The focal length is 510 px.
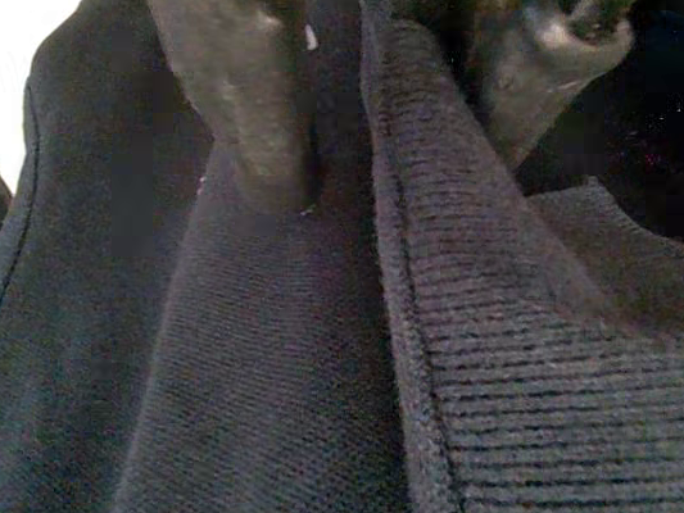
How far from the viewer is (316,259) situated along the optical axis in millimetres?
91

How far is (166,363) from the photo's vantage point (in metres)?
0.089

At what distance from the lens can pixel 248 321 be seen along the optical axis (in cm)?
9.0

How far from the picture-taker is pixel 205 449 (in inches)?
3.20

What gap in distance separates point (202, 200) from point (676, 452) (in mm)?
78

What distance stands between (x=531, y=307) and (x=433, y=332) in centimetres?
1.2

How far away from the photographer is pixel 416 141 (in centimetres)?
6.5

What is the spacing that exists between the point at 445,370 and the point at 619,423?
19 millimetres

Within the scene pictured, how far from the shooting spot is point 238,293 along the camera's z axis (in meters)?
0.094

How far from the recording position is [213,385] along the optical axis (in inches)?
3.33

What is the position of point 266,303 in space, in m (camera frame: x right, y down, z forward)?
(-0.014, 0.008, 0.092)

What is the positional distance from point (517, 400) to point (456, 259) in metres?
0.017

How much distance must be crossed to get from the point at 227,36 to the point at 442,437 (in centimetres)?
5.1

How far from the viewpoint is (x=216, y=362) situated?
8.7 cm

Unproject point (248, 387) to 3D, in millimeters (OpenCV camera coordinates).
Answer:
(-15, 21, 83)

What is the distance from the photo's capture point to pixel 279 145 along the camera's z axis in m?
0.076

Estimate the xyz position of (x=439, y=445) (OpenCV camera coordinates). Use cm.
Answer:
(1.1, 2.1, 5.5)
